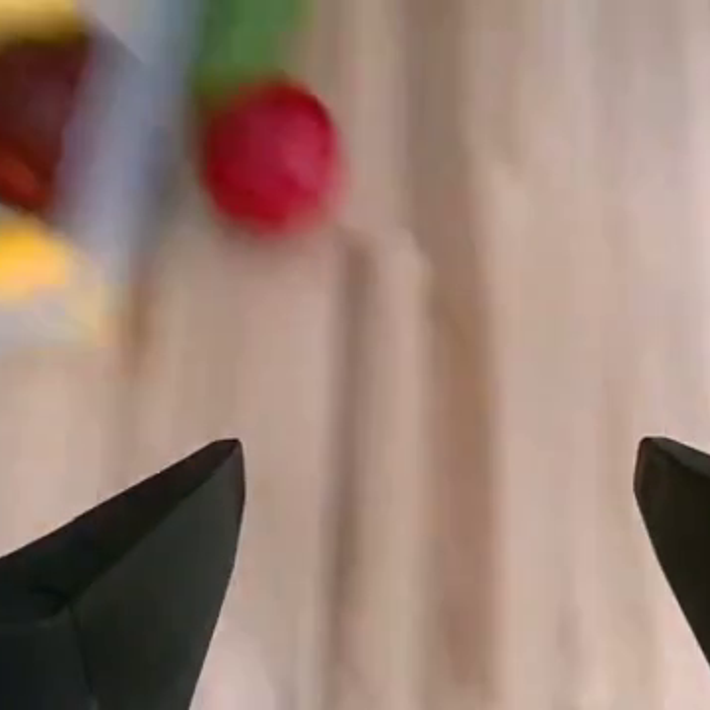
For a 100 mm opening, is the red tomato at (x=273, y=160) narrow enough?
yes
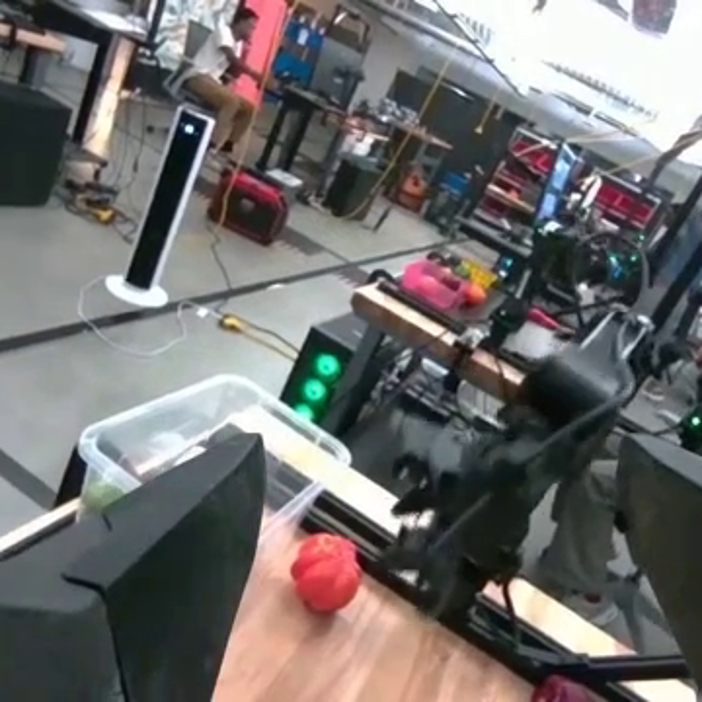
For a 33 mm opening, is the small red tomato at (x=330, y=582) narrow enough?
no
